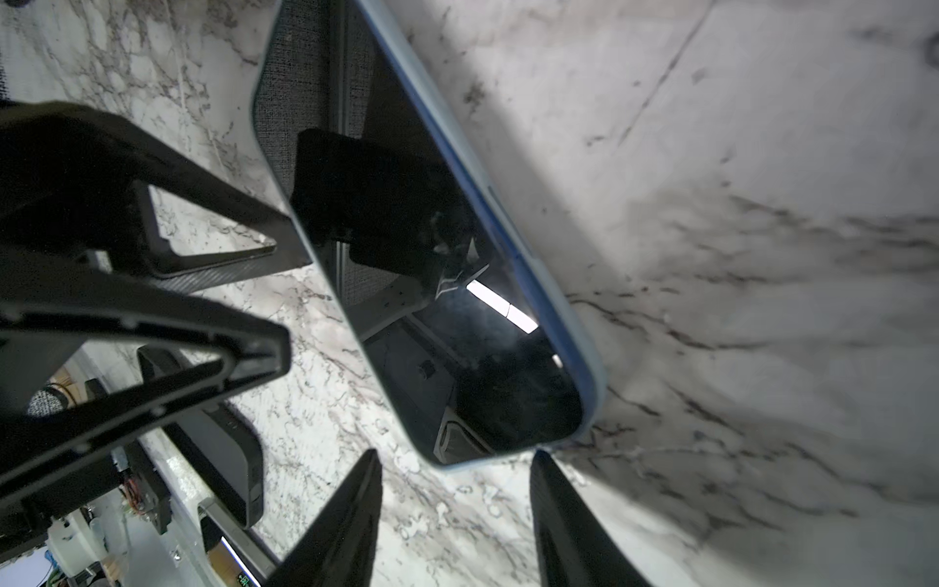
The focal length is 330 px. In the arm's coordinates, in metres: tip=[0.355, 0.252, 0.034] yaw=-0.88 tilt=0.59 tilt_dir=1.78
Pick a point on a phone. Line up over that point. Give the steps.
Phone: pixel (477, 345)
Spot straight below the gripper: (478, 435)
Error right in the image ≈ -0.001 m
Error up in the image ≈ 0.029 m
Image right, in the arm's axes = (cos(yaw), sin(yaw)) = (cos(-0.88), sin(-0.88)) = (0.637, -0.771)
Image up, in the arm's axes = (-sin(yaw), cos(yaw)) = (0.771, 0.637)
Move = error right × image right + error up × image up = -0.001 × (0.637, -0.771) + 0.029 × (0.771, 0.637) = (0.022, 0.019) m
New position = tip + move = (0.355, 0.252) + (0.022, 0.019) = (0.377, 0.271) m
Length of the move = √(0.022² + 0.019²) = 0.029 m
Lined up to begin with (within 0.02 m)? 0.029 ≥ 0.02, so no
